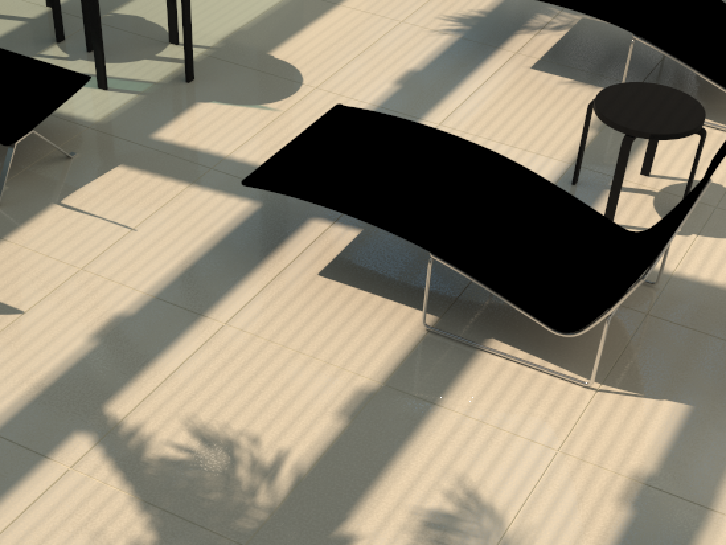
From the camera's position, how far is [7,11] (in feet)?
26.4

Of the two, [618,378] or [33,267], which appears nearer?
[618,378]

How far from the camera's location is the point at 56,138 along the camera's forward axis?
22.0ft

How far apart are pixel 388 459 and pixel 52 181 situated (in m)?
2.69

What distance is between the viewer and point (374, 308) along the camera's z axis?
218 inches

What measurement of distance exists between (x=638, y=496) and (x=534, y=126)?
120 inches

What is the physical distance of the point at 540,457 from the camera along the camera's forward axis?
4.74m

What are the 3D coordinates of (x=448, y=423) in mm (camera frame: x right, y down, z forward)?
(365, 628, 4880)

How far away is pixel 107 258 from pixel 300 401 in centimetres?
141

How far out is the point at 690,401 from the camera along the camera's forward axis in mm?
5097

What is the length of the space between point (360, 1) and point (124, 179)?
273cm

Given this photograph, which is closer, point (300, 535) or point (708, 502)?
point (300, 535)

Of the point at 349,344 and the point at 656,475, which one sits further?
the point at 349,344

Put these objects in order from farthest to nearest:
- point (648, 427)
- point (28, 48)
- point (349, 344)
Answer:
point (28, 48) > point (349, 344) > point (648, 427)

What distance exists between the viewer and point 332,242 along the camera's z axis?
5988mm

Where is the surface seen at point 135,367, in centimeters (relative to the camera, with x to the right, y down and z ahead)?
(-100, 40, 508)

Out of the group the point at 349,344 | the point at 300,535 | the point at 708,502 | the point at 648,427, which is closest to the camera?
the point at 300,535

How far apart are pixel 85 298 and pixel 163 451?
3.74 ft

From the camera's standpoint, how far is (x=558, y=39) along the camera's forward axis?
813cm

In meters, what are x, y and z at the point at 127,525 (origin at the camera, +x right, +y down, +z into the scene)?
(-0.90, 0.94, 4.28)

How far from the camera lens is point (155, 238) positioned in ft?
19.5

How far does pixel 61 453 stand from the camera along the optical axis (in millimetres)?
4598

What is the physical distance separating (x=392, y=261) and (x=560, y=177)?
1.29 m
